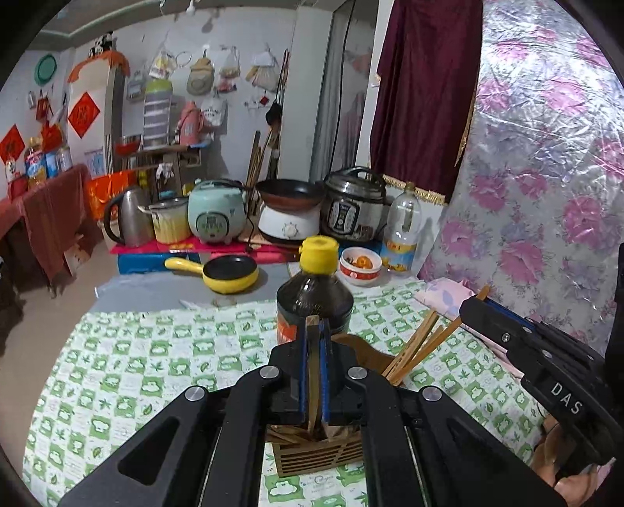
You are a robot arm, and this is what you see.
What distance separates pixel (465, 115) from the camera in mm? Answer in a sentence.
I'd estimate 454 mm.
Checking: how far is pixel (383, 66) from my camera right now in mm? Answer in a sentence.
The depth is 733 mm.
What is the depth value of pixel (178, 312) in mm? Answer in a sentence.
I'd estimate 475 mm.
Length of the straight line joining pixel (468, 296) and pixel (383, 66) in mm? Tell me briefly.
Around 966 mm, point to point.
Is pixel (266, 119) nearer to the camera than pixel (468, 296), or the other way round? Tell me briefly.
Pixel (468, 296), by the look of it.
